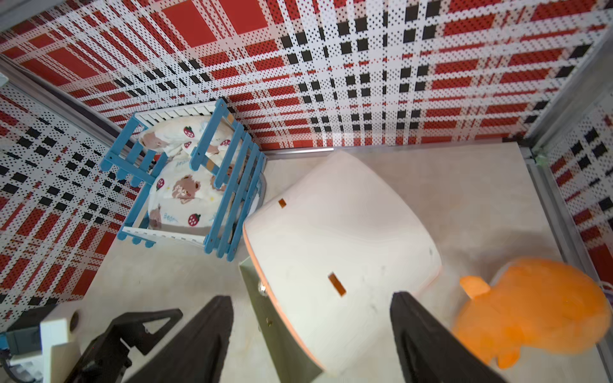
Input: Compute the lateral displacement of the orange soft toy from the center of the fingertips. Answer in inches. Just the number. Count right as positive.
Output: +11.9
